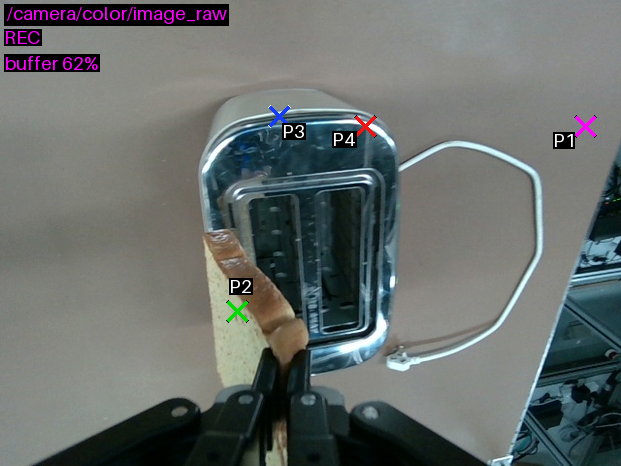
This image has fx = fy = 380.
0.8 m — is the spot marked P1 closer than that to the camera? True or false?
True

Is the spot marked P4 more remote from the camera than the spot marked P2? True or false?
True

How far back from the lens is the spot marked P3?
Approximately 0.258 m

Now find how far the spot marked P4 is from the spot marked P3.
Approximately 0.061 m

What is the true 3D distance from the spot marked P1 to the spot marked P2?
Approximately 0.555 m

